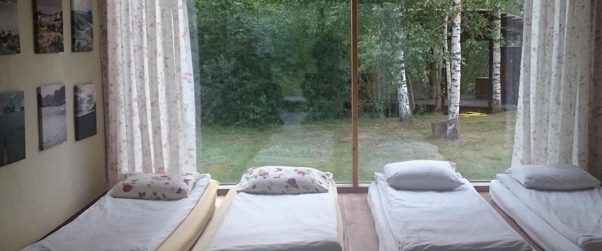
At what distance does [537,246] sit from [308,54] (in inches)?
99.8

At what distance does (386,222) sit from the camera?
4199 mm

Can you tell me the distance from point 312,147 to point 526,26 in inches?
83.9

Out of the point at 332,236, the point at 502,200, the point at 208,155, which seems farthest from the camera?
the point at 208,155

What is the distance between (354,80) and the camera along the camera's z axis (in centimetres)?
552

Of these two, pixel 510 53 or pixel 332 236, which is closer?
pixel 332 236

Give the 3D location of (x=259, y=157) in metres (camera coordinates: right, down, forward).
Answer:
(-0.36, 0.29, 5.69)

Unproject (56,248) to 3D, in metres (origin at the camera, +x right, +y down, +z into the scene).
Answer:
(-1.36, 0.69, 3.72)

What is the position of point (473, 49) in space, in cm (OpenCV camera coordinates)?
(150, -67, 544)

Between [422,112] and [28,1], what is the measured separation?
10.4ft

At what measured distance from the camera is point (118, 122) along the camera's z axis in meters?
5.45

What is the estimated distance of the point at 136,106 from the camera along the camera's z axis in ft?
18.0

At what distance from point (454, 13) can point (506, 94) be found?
0.85 metres

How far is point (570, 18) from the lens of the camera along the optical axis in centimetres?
518

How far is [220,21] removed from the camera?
18.1 feet

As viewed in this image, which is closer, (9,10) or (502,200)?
(9,10)

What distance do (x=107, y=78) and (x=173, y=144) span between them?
0.75 meters

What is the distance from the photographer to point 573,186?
4.76 meters

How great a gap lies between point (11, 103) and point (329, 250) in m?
2.08

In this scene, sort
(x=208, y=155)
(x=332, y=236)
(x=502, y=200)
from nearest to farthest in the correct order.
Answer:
(x=332, y=236)
(x=502, y=200)
(x=208, y=155)

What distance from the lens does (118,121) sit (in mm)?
5453

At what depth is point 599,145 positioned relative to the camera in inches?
208

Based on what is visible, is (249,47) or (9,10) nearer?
(9,10)
